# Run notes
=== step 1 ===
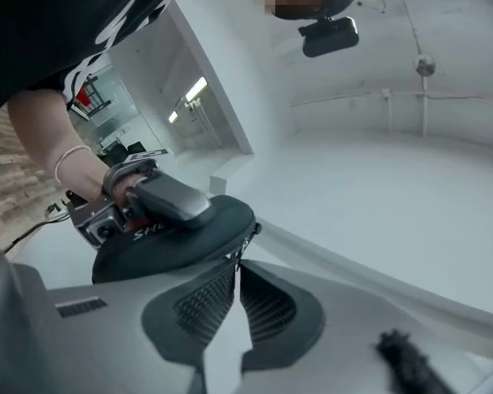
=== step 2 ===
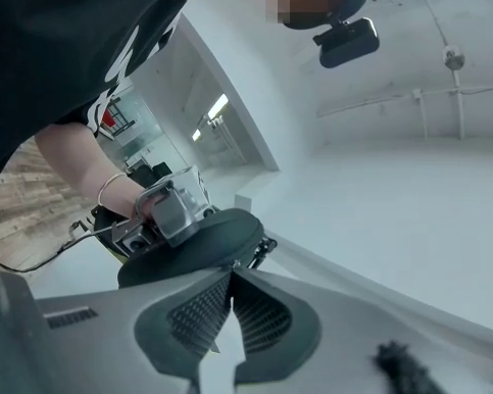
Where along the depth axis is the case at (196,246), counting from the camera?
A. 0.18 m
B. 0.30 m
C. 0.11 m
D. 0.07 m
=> C. 0.11 m
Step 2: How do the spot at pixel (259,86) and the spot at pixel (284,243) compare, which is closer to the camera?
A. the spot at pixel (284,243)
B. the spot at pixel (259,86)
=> A. the spot at pixel (284,243)
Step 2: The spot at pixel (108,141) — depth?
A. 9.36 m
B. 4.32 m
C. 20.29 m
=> B. 4.32 m
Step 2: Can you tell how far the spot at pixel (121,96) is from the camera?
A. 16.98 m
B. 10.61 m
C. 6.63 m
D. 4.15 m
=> D. 4.15 m
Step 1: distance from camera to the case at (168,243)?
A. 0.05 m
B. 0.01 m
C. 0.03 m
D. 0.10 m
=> D. 0.10 m
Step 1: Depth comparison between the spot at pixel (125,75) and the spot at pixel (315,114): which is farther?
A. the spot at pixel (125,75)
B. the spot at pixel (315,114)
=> A. the spot at pixel (125,75)
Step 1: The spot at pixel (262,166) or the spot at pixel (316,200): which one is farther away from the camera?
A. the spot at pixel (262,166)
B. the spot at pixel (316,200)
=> A. the spot at pixel (262,166)
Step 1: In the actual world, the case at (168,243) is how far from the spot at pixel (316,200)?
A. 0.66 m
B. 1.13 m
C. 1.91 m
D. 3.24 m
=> B. 1.13 m
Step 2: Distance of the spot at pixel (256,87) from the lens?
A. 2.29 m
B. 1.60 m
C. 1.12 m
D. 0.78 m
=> B. 1.60 m
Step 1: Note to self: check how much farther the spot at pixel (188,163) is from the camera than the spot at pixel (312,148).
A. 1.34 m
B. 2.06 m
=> B. 2.06 m
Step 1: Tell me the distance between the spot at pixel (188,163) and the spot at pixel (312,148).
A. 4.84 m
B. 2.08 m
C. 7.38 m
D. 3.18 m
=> D. 3.18 m
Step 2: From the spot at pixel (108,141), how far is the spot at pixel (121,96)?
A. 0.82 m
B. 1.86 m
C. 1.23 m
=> B. 1.86 m
